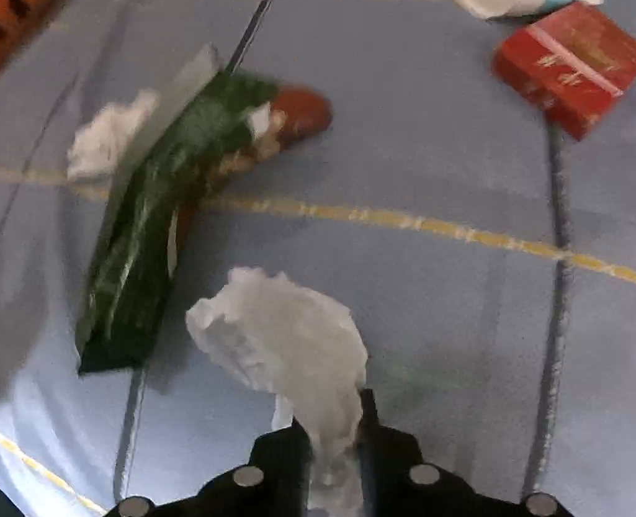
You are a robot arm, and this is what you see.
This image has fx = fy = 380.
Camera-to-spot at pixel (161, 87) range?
19.7 cm
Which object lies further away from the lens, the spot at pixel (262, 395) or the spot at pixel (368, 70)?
the spot at pixel (368, 70)
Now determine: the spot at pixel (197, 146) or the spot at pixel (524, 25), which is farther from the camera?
the spot at pixel (524, 25)
